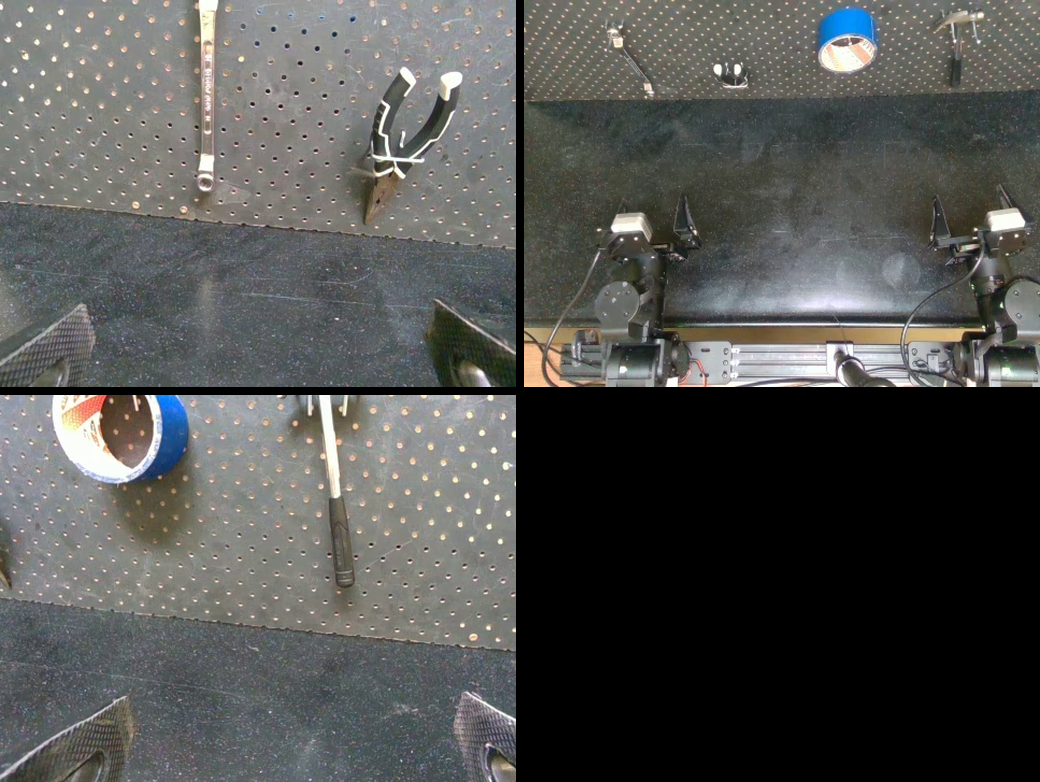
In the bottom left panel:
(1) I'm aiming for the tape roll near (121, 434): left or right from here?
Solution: left
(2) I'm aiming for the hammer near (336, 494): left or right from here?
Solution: right
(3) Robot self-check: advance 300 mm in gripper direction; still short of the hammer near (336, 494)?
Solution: No.
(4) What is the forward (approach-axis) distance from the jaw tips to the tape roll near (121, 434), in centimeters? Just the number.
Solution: 27.3
